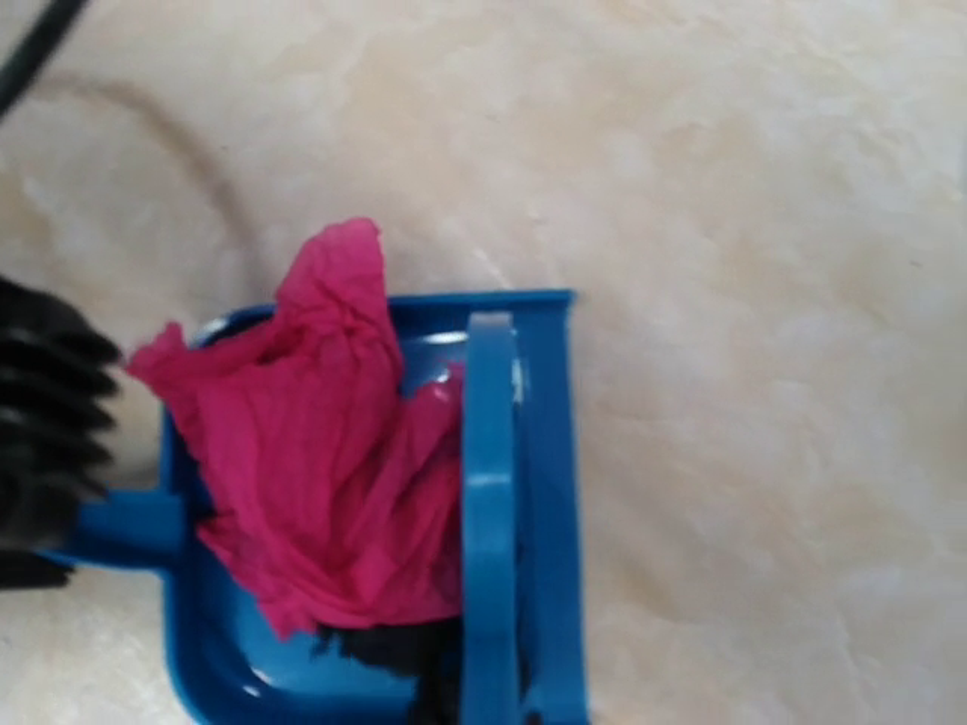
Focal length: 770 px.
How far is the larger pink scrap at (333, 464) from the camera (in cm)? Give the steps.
Real size ≈ 8.0 cm
Opposite edges: (258, 326), (419, 622)
Size in the image = √((419 - 258)² + (622 - 326)²) = 337 px
Depth = focal length × real size / size in the image = 770 × 8.0 / 337 = 18.3 cm
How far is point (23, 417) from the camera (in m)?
0.084
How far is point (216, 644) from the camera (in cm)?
19.8
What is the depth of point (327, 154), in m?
0.228
